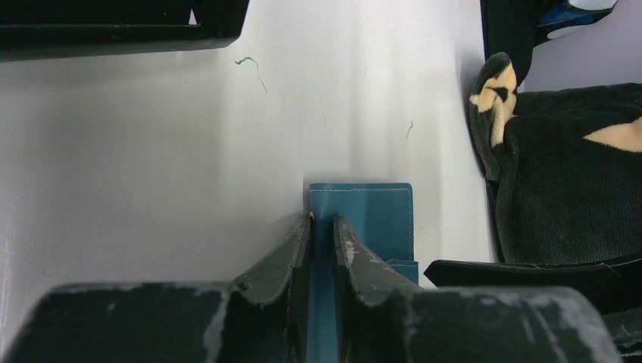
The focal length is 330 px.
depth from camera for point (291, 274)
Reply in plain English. The depth of point (291, 274) is 82mm.
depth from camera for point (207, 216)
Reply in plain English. The depth of point (207, 216) is 119mm.
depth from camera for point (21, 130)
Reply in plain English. The depth of point (21, 130) is 83mm.
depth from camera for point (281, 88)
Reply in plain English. The depth of point (281, 88) is 148mm.
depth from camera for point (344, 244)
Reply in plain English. The depth of point (344, 244) is 105mm.
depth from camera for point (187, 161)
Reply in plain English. The depth of point (187, 161) is 115mm.
